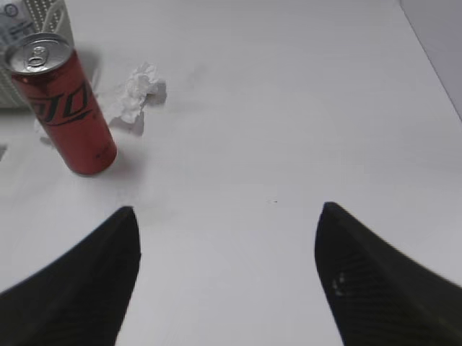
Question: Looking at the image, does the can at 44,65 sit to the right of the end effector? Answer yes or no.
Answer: no

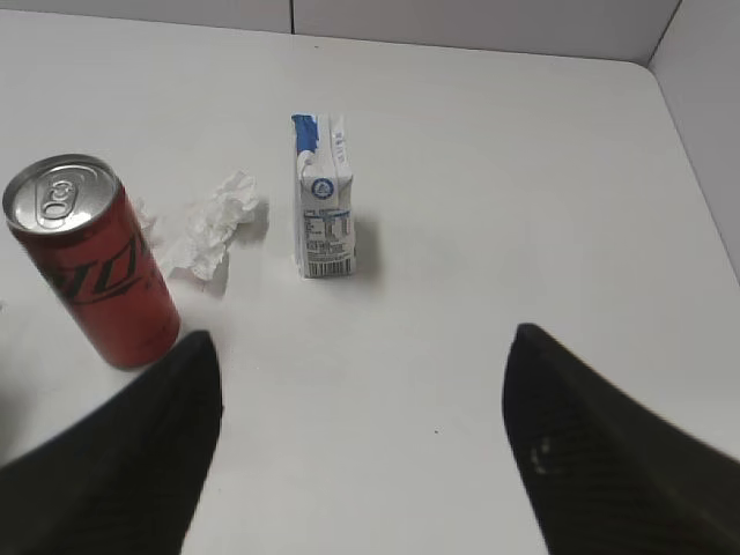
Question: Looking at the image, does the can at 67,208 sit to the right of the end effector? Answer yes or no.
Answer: no

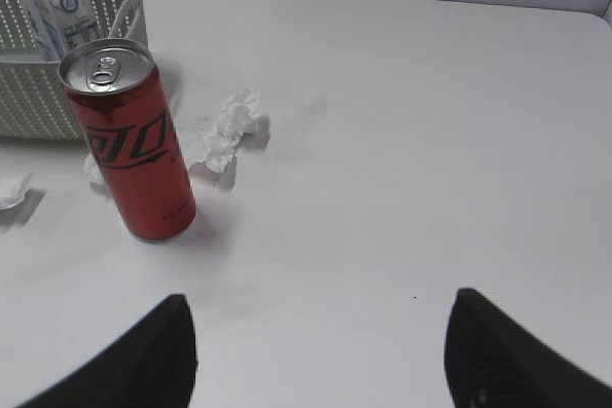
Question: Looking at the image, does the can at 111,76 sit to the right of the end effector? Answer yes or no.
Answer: no

